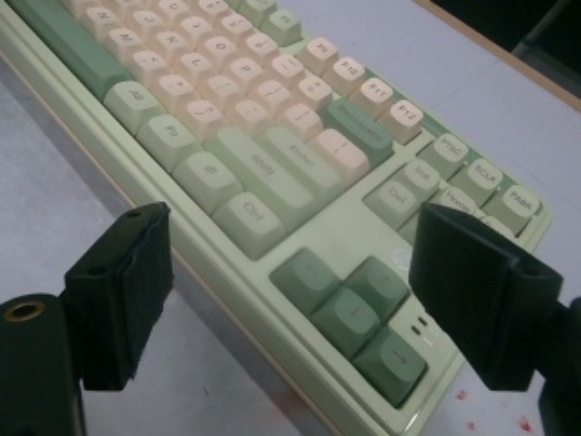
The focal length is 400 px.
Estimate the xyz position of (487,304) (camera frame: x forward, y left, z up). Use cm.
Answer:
(7.7, -3.7, -1.6)

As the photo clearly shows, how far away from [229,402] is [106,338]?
7.5 centimetres

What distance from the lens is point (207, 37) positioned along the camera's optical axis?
19.6 centimetres

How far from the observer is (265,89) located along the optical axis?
183mm

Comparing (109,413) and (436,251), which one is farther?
(109,413)

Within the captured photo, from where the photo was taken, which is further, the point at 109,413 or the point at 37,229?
the point at 37,229

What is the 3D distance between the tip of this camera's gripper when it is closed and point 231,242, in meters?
0.034

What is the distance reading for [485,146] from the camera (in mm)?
284

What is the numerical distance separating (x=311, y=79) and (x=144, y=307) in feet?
0.494

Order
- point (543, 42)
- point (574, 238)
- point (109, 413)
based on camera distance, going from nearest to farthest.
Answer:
point (109, 413)
point (574, 238)
point (543, 42)

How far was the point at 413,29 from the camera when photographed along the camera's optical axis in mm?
366

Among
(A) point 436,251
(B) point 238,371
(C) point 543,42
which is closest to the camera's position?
(A) point 436,251

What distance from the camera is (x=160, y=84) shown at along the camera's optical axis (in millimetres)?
163

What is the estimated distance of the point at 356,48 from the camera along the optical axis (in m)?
0.310

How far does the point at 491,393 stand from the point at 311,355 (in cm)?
8.8

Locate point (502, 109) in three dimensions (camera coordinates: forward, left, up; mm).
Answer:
(326, -167, 86)

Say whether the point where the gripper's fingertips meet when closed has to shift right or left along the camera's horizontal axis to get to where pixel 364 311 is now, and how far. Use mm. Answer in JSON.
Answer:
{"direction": "right", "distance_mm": 24}

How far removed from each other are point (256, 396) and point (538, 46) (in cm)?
169.3

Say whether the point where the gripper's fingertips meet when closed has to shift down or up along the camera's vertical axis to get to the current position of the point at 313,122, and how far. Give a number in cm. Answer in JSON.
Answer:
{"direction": "up", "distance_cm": 4.9}

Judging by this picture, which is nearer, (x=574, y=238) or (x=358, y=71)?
(x=358, y=71)

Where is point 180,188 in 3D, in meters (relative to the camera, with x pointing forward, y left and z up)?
(0.149, 0.042, 0.012)

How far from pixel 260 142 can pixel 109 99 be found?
0.064 meters

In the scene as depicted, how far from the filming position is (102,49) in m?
0.167

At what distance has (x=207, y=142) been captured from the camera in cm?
15.9

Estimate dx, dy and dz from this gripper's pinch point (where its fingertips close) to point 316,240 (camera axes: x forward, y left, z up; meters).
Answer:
(0.038, -0.009, -0.002)

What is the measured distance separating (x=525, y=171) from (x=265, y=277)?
0.228 m

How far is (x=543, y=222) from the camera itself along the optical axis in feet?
0.638
